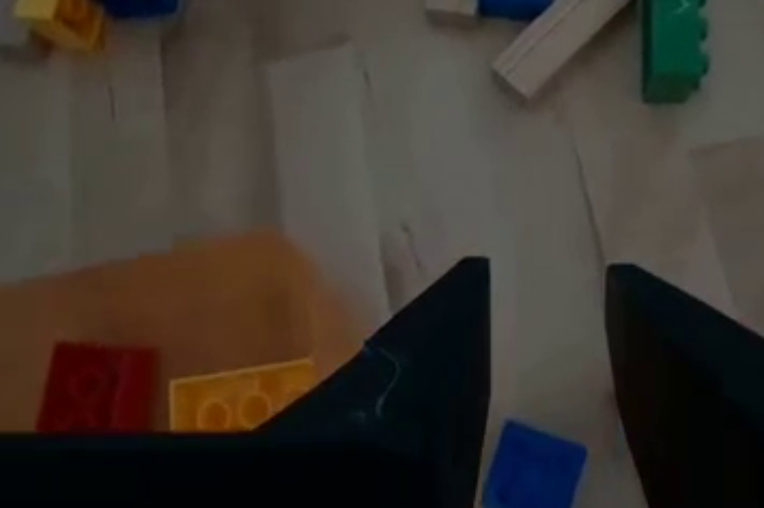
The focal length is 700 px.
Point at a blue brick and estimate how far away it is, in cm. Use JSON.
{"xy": [536, 463], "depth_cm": 25.6}
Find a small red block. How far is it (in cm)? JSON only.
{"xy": [102, 377], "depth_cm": 26.9}
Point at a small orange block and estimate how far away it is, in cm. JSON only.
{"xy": [227, 401], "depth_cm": 26.2}
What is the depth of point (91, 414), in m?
0.263
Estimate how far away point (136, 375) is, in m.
0.277
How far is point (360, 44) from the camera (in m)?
0.333
